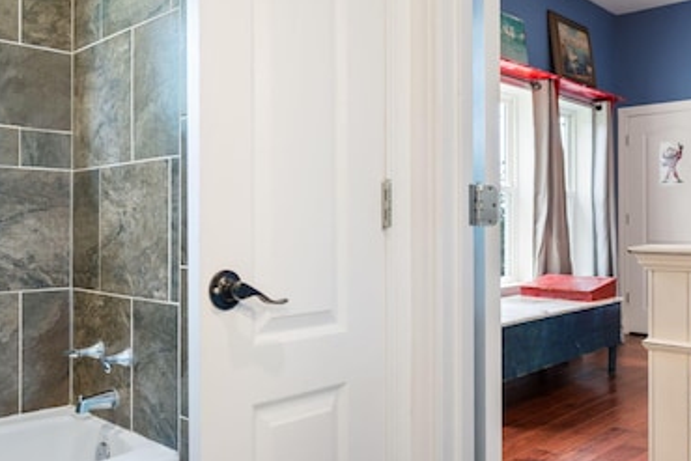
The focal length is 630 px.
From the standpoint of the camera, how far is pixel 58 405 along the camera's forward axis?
2.42 m

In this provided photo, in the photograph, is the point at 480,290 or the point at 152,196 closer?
the point at 480,290

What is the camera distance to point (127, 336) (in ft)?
7.13

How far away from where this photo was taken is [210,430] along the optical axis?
101 cm

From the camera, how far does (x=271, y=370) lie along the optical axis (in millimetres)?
1115

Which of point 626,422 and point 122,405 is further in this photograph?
point 626,422

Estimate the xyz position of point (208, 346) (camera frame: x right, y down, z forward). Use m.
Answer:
(-0.23, 0.19, 1.02)

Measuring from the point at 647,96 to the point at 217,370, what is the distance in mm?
5917

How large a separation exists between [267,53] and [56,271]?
170 cm

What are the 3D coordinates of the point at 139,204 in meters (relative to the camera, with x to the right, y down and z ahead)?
(-0.71, -0.09, 2.12)

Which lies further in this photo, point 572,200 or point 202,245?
point 572,200

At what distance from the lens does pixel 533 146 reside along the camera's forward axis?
4.83 meters

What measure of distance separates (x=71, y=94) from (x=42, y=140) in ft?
0.75

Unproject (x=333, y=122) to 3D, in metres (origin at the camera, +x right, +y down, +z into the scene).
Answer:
(-0.03, -0.21, 1.25)

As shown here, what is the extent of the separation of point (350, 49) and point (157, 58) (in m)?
1.02

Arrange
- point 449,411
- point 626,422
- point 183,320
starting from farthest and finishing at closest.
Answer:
point 626,422
point 183,320
point 449,411

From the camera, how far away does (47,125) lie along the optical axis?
2389mm

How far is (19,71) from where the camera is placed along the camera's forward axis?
2.31 m

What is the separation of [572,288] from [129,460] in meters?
3.23

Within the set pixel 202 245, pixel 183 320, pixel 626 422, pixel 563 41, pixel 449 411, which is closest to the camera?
pixel 202 245

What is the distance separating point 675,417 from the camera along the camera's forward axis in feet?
7.42

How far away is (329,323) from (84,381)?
1593 millimetres

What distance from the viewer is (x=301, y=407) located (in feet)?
3.84
